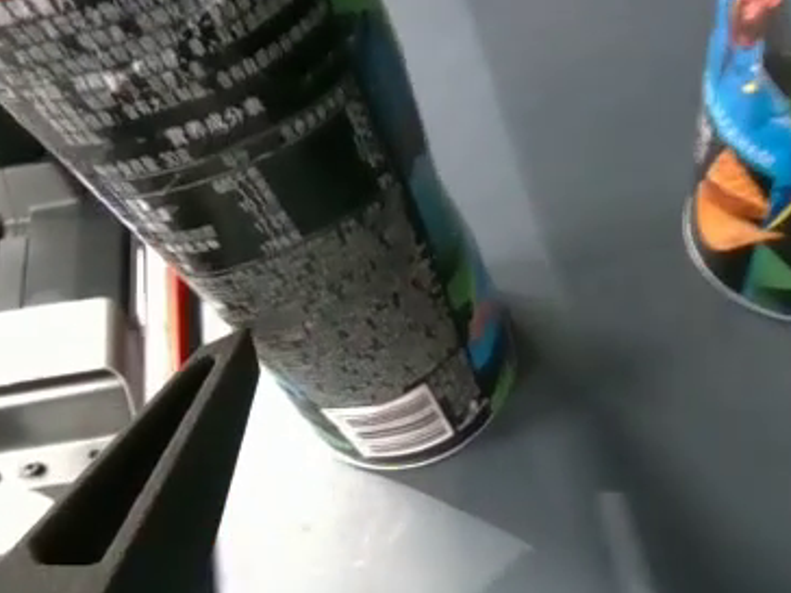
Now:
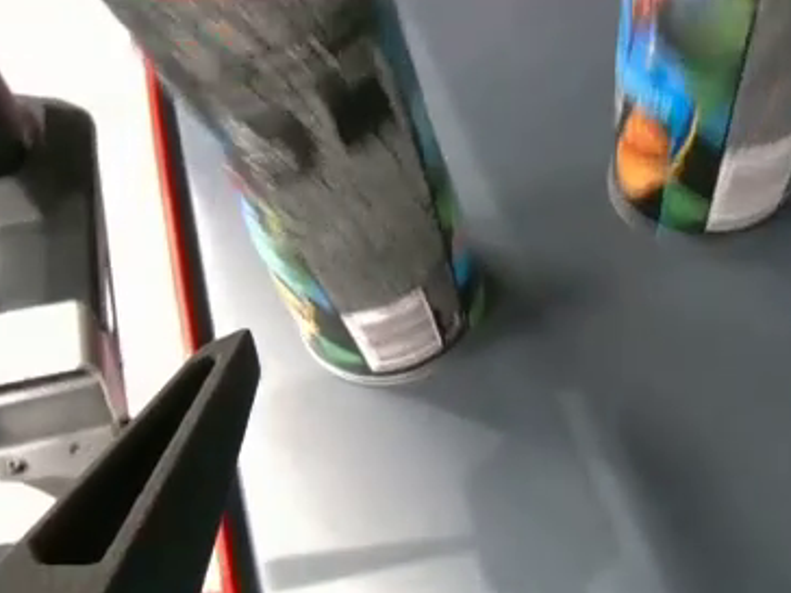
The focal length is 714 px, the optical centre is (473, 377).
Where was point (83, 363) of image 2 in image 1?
[107, 364]
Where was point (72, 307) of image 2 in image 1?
[101, 303]
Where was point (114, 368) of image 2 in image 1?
[137, 370]
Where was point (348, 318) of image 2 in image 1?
[332, 412]
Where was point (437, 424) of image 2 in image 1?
[449, 525]
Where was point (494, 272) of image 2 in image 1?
[531, 336]
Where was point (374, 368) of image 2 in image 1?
[378, 456]
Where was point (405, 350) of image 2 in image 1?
[410, 442]
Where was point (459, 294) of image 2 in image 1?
[478, 378]
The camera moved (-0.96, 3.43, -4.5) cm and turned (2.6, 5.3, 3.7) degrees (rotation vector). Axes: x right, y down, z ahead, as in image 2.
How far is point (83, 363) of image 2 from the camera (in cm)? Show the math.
Same point in image 1: (107, 364)
Lens distortion: small
Without the rotation = (107, 364) rotated by (-2.6, -5.3, -3.7) degrees = (20, 424)
Disparity in x = 20 - 83 = -63 px
Pixels from centre = 20 - 473 = -453 px
Depth = (focal length * move right - pixels from centre * move ahead) / disparity = (714 * (-0.96) - (-453) * (-4.5)) / (-63) = (-685.44 - 2038.5) / (-63) = -2723.94 / (-63) = 43.2 cm
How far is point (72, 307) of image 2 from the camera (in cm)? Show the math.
Same point in image 1: (101, 303)
Lens distortion: small
Without the rotation = (101, 303) rotated by (-2.6, -5.3, -3.7) degrees = (11, 360)
Disparity in x = 11 - 72 = -61 px
Pixels from centre = 11 - 473 = -462 px
Depth = (focal length * move right - pixels from centre * move ahead) / disparity = (714 * (-0.96) - (-462) * (-4.5)) / (-61) = (-685.44 - 2079) / (-61) = -2764.44 / (-61) = 45.3 cm
